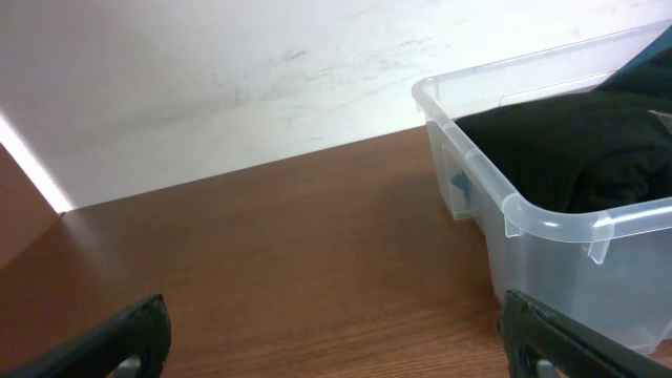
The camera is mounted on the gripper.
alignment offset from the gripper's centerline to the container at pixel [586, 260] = 12.5 cm right; 3.4 cm down
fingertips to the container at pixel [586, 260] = 14.5 cm
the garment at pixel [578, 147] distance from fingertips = 19.1 cm
